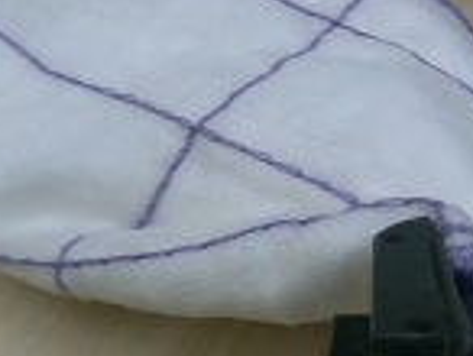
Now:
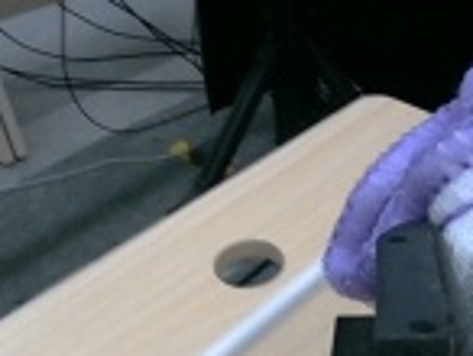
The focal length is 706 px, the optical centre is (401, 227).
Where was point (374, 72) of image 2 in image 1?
out of view
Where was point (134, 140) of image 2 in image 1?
out of view
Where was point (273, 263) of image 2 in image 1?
out of view
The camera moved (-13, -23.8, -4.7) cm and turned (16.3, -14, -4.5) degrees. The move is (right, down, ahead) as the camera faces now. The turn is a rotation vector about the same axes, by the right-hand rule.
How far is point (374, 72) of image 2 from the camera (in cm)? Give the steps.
In image 1: out of view, so can't triangulate
Depth ≈ 145.2 cm
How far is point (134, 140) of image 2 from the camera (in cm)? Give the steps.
In image 1: out of view, so can't triangulate
Depth ≈ 169.7 cm
